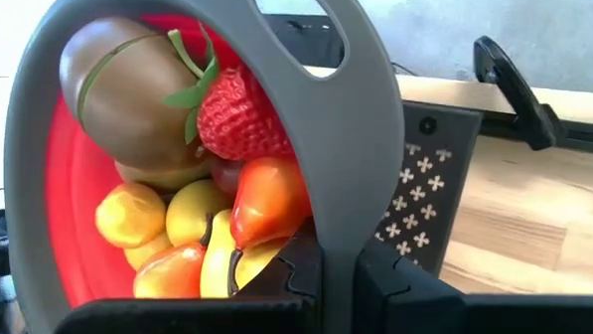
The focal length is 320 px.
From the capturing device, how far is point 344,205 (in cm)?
7.9

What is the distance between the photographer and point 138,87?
11.6 cm

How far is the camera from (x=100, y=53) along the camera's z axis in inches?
4.50

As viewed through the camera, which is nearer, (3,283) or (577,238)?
(577,238)

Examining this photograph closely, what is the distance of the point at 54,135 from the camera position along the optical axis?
0.567 ft

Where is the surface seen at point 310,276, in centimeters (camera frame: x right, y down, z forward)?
(0.3, 2.2, 6.4)

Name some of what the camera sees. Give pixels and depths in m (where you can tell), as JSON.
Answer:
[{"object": "strawberry", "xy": [237, 114]}, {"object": "kiwi", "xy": [126, 83], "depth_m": 0.115}]

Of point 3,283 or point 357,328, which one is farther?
point 3,283

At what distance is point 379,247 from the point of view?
0.079 meters

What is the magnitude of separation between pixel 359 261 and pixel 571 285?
239mm

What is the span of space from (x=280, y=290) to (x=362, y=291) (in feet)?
0.070

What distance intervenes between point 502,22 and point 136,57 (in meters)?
0.298

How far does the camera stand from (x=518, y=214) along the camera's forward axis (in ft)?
0.779

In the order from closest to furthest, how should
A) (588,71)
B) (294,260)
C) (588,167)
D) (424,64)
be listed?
(294,260), (588,167), (588,71), (424,64)

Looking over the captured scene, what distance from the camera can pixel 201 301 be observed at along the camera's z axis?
0.115ft

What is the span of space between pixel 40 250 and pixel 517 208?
312 millimetres

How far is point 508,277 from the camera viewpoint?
0.239 m

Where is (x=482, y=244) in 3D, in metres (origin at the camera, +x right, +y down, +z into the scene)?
(0.146, 0.061, 0.249)
